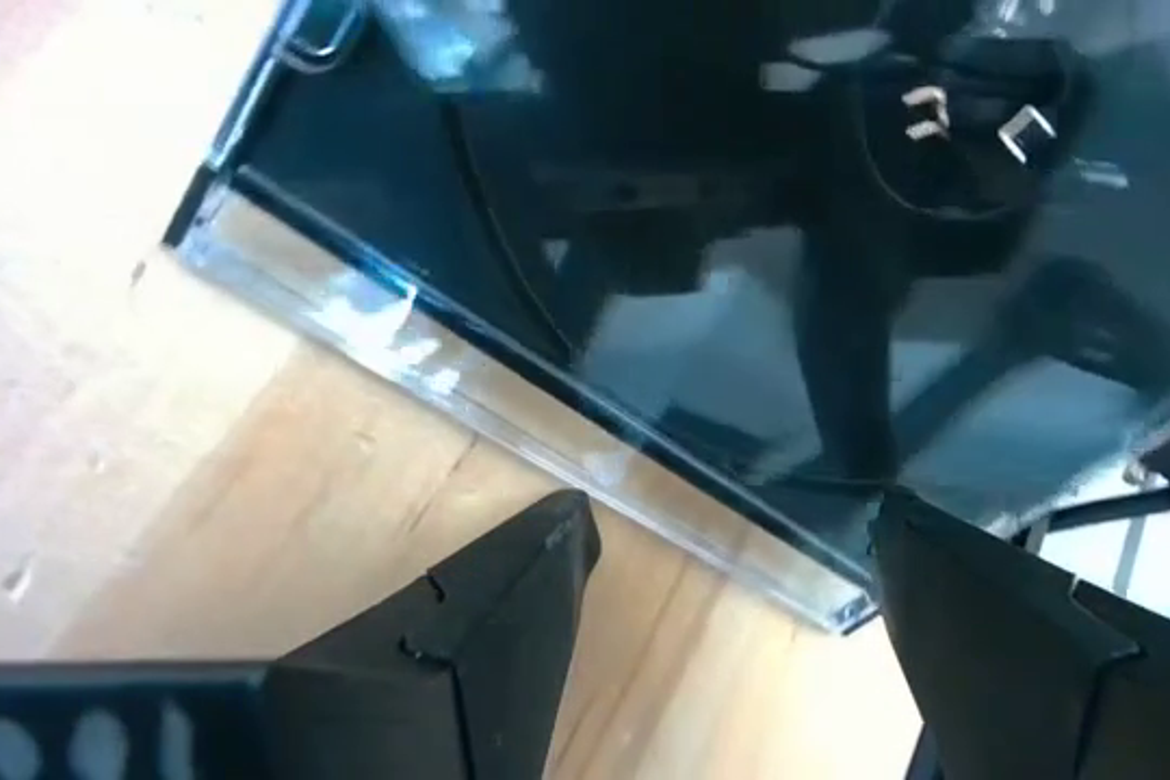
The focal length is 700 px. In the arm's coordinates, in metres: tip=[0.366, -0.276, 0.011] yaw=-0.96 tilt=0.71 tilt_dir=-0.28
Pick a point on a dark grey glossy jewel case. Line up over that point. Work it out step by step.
Dark grey glossy jewel case: at (681, 282)
Where the gripper would land: (675, 512)
Gap right in the picture ~ -0.003 m
Gap up in the picture ~ 0.039 m
Picture right, in the arm's axes = (cos(yaw), sin(yaw)) = (cos(-0.96), sin(-0.96)) = (0.574, -0.819)
Picture up, in the arm's axes = (-sin(yaw), cos(yaw)) = (0.819, 0.574)
Move = gap right * picture right + gap up * picture up = -0.003 * (0.574, -0.819) + 0.039 * (0.819, 0.574) = (0.030, 0.025) m
Goal = tip + move = (0.366, -0.276) + (0.030, 0.025) = (0.396, -0.251) m
Length of the move = sqrt(0.030**2 + 0.025**2) = 0.039 m
Lined up before the move (within 0.02 m)? 0.039 >= 0.02, so no
